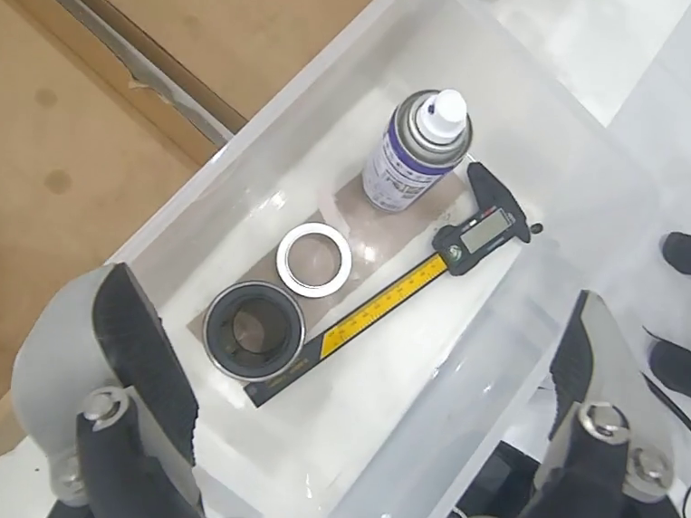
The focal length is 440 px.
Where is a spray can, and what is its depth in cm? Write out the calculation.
Position in the image: (416, 153)
Endpoints: (390, 118), (441, 179)
Span in the image = √((441 - 390)² + (179 - 118)²) = 80 px
Physical span ≈ 4.1 cm
Distance from the camera = focal length × physical span / span in the image = 440 × 4.1 / 80 = 22.5 cm
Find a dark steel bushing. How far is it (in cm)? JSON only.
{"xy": [253, 330], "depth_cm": 24.3}
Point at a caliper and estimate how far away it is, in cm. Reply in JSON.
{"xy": [382, 306], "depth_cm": 29.7}
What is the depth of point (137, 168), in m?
0.28
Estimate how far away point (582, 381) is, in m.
0.10
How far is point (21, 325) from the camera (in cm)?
26.1
